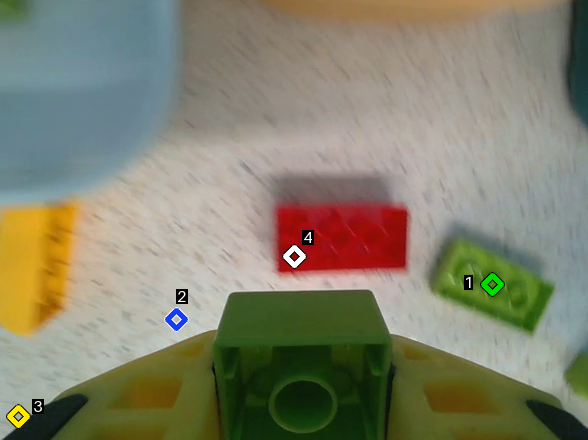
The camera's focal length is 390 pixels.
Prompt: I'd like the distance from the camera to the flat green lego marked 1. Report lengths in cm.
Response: roughly 21.0 cm

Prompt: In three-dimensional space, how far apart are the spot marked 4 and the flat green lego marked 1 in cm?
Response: roughly 11.1 cm

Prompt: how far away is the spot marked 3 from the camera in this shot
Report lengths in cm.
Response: roughly 20.2 cm

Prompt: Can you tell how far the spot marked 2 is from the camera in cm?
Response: roughly 20.4 cm

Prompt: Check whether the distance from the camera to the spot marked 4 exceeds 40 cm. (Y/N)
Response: N

